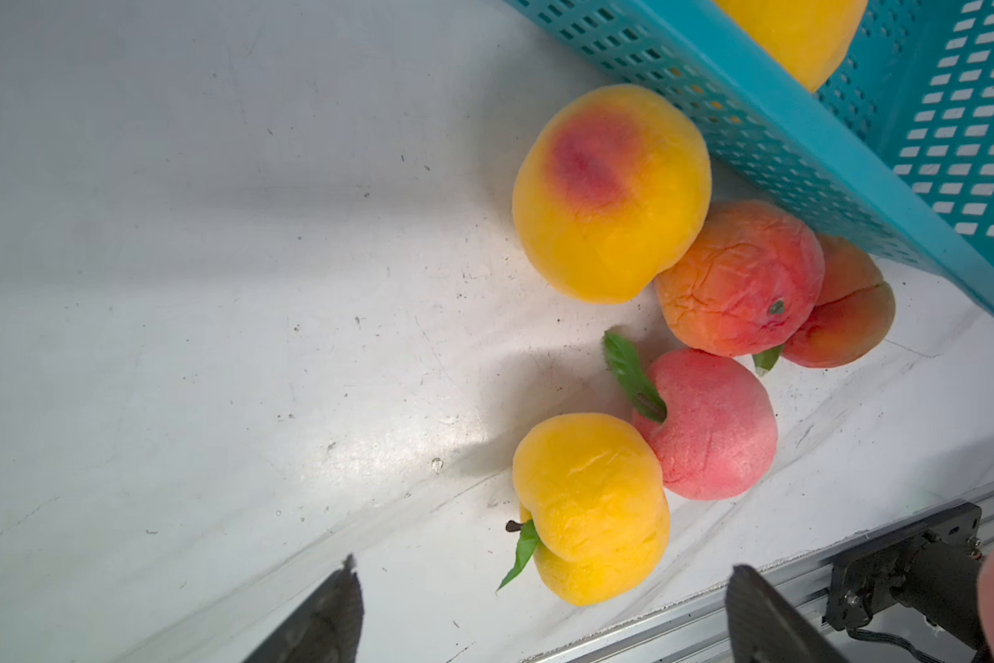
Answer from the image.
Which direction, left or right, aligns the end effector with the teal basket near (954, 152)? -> right
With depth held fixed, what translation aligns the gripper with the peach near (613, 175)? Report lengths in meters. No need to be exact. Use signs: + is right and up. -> [+0.03, +0.07]
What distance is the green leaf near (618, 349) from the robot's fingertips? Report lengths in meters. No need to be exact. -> 0.15
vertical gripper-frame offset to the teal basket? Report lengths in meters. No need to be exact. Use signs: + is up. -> +0.07
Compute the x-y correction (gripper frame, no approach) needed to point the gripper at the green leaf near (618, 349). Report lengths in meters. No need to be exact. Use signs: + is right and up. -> [+0.05, -0.02]
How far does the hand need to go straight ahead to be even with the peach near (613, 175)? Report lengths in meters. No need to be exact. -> 0.09
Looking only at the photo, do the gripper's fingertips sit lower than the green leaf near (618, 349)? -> yes
